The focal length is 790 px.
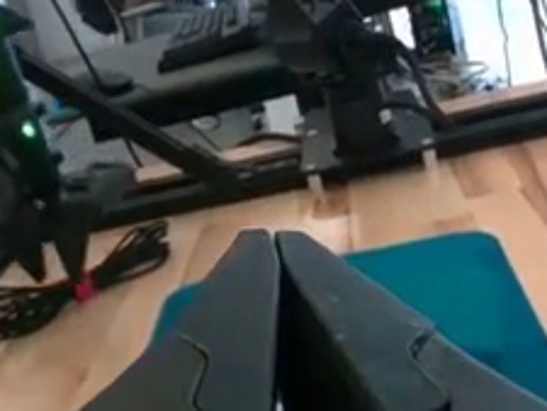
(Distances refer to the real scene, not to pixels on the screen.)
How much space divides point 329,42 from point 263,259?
0.641 m

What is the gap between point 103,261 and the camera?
0.667 m

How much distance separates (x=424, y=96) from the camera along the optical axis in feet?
2.603

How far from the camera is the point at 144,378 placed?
0.066 meters

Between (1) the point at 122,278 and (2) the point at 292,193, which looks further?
(2) the point at 292,193

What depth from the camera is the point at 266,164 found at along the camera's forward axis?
812 millimetres

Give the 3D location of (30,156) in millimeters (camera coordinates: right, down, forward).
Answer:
(-177, -35, 559)

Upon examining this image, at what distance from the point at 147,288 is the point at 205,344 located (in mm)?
575

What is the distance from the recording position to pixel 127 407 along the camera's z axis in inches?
2.41

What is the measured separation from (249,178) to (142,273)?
0.513ft

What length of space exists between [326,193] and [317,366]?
0.652 m

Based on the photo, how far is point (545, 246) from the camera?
0.549 m

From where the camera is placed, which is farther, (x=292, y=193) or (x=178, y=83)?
(x=178, y=83)

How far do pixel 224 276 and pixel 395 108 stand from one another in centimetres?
69.7

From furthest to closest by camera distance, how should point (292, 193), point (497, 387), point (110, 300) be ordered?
point (292, 193) → point (110, 300) → point (497, 387)

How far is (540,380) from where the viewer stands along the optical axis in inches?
14.10

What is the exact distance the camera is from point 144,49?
129.7 cm

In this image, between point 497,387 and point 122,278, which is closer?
point 497,387

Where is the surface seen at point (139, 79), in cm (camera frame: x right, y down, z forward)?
(-20.0, -18.8, 114.8)

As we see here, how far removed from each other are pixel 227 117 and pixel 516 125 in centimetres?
47.0

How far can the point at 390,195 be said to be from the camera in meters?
0.693

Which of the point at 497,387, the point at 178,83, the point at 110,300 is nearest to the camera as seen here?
the point at 497,387

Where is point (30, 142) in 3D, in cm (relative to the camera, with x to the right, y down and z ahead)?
(-17.8, -4.6, 56.1)
